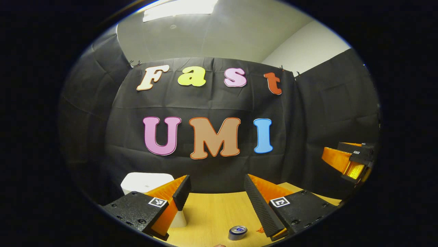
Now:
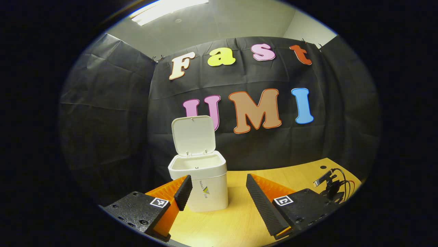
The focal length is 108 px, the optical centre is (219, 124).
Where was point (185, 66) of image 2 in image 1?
[155, 79]
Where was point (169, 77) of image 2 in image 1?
[137, 87]
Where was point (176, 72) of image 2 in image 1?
[145, 84]
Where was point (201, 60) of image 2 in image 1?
[173, 75]
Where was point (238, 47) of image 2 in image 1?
[213, 69]
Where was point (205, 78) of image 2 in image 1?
[171, 96]
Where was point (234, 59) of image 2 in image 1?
[204, 81]
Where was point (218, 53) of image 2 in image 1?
[191, 71]
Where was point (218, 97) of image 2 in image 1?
[179, 120]
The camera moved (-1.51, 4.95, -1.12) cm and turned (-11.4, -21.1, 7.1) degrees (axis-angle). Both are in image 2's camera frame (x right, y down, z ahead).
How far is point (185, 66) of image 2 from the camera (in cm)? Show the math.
Match in image 1: (155, 79)
Lens distortion: too large to triangulate
Depth by eye ≈ 80.3 cm
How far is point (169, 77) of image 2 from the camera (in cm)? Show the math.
Match in image 1: (137, 87)
Lens distortion: too large to triangulate
Depth by eye ≈ 84.4 cm
